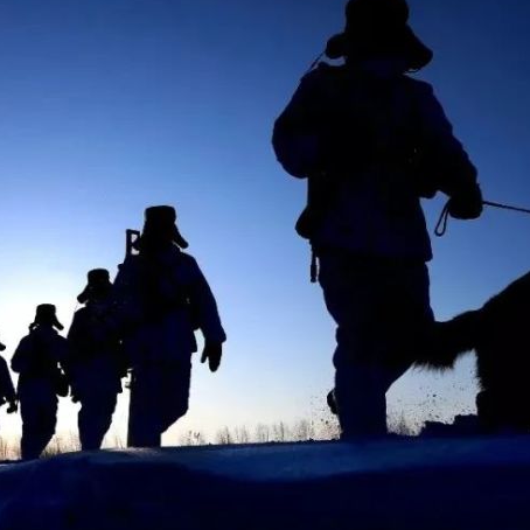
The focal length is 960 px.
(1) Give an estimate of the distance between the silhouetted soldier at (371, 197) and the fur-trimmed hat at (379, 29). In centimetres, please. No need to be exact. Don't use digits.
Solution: sixty centimetres
